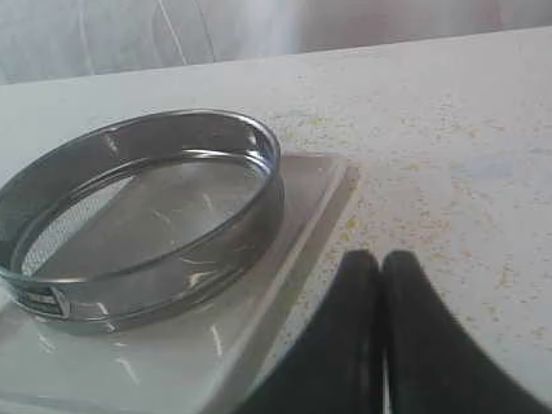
1. If you covered the left half of this photo with your hand, would most of the sieve at pixel x=131, y=214 still be visible?
no
2. If you had to nudge the sieve at pixel x=131, y=214 into the gripper's reach, which direction, right or left, in the camera frame would you nudge it?
right
